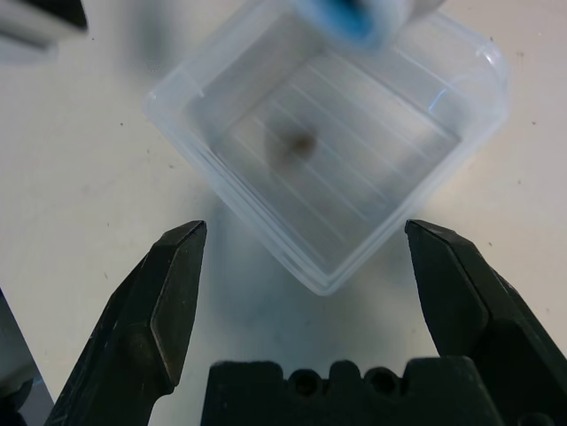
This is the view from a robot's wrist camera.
The point at (540, 350) appears at a camera distance of 6.7 cm.
The distance of the point at (456, 266) from the point at (145, 341) is about 7.9 cm.
Seen from the camera, the point at (157, 387) lies at a depth of 8.6 cm.
The camera depth at the point at (480, 339) is 7.8 cm.
The point at (507, 297) has a depth from the camera of 7.9 cm.
The point at (422, 214) appears at a camera distance of 15.3 cm.
The point at (456, 266) is at a depth of 9.0 cm.
